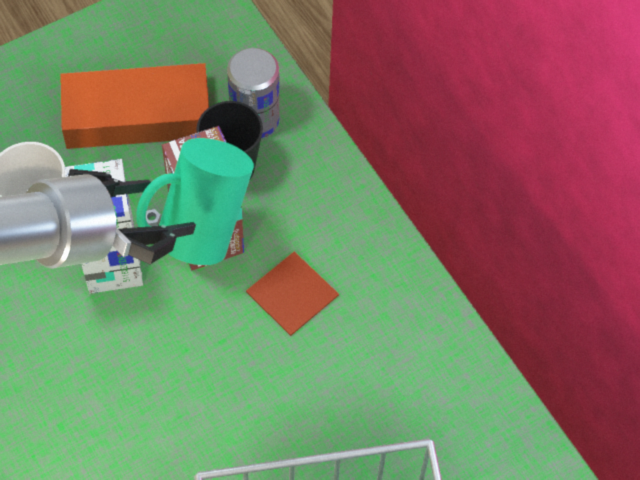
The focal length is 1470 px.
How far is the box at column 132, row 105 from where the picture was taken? 1.92 metres.
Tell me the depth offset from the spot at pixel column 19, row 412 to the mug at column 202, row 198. -0.30 metres.
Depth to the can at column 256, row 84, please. 1.84 metres.
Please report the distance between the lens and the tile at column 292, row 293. 1.84 metres.
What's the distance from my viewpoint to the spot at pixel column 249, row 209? 1.90 metres.
